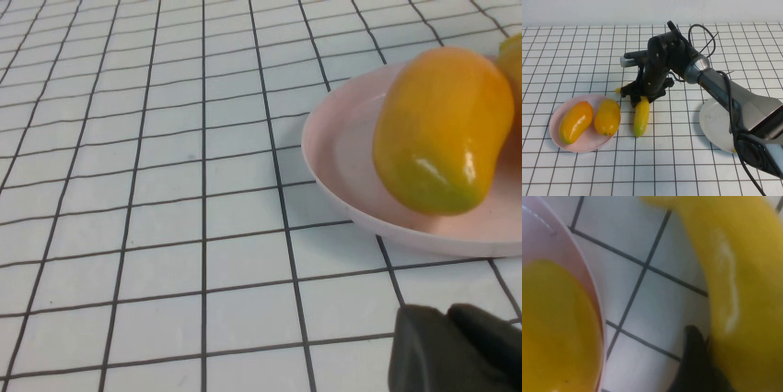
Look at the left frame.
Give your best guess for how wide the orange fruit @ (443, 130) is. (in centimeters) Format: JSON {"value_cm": 6.1}
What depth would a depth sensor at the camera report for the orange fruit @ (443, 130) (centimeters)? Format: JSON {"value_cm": 26.2}
